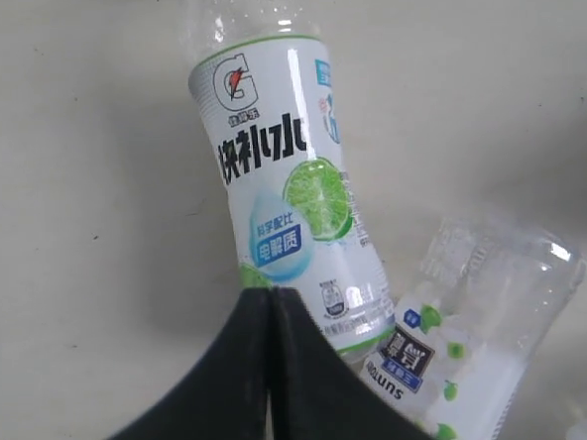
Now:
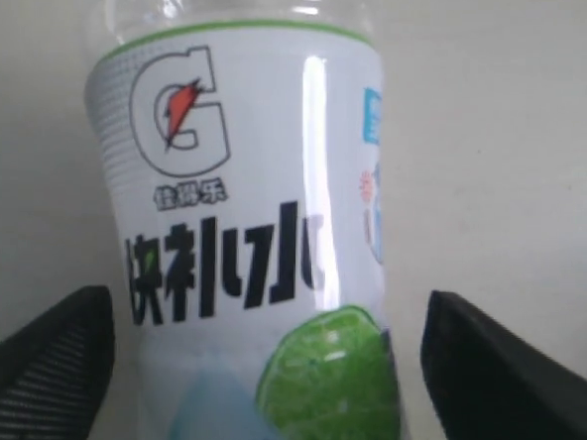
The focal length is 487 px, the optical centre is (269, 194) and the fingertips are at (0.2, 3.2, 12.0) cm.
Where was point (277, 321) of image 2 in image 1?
[288, 165]
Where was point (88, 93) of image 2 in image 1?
[190, 84]
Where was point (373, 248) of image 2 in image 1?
[330, 134]
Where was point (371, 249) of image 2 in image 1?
[329, 134]
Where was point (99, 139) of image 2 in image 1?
[199, 103]
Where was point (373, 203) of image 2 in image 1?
[328, 113]
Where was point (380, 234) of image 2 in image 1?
[335, 129]
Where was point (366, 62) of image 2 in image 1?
[316, 48]
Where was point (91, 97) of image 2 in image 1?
[192, 85]
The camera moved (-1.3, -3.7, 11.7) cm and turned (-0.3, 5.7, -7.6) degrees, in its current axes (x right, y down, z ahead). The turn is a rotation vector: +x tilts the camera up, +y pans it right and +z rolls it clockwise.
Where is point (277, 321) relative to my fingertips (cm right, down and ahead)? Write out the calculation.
In image 1: (288, 165)
Lens distortion: small
Corrected for the turn = (288, 165) rotated by (0.3, -5.7, 7.6) degrees = (243, 162)
Shift in y = 162 − 321 = -159 px
Pixels from centre = 162 − 194 = -32 px
Depth = (focal length × move down − pixels from centre × move ahead) ÷ shift = (487 × (-3.7) − (-32) × 11.7) ÷ (-159) = (-1801.9 − (-374.4)) ÷ (-159) = -1427.5 ÷ (-159) = 9.0 cm
Right of the camera = (x − centre x) × depth ÷ focal length = (277 − 269) × 9.0 ÷ 487 = 0.1 cm
Down from the camera = (y − centre y) × depth ÷ focal length = (321 − 194) × 9.0 ÷ 487 = 2.3 cm
Offset = (right, down, depth) − fingertips = (0.1, 2.3, 9.0) − (0.2, 3.2, 12.0) = (-0.1, -0.9, -3.0) cm
Between the fingers? no
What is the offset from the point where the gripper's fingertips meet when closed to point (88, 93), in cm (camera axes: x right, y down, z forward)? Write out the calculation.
In image 1: (190, 84)
Lens distortion: small
Corrected for the turn = (190, 84) rotated by (0.3, -5.7, 7.6) degrees = (155, 66)
Shift in x = 155 − 88 = 67 px
Pixels from centre = 155 − 269 = -114 px
Depth = (focal length × move right − pixels from centre × move ahead) ÷ shift = (487 × (-1.3) − (-114) × 11.7) ÷ 67 = (-633.1 − (-1333.8)) ÷ 67 = 700.7 ÷ 67 = 10.5 cm
Right of the camera = (x − centre x) × depth ÷ focal length = (88 − 269) × 10.5 ÷ 487 = -3.9 cm
Down from the camera = (y − centre y) × depth ÷ focal length = (93 − 194) × 10.5 ÷ 487 = -2.2 cm
Offset = (right, down, depth) − fingertips = (-3.9, -2.2, 10.5) − (0.2, 3.2, 12.0) = (-4.1, -5.4, -1.5) cm
Between the fingers? no
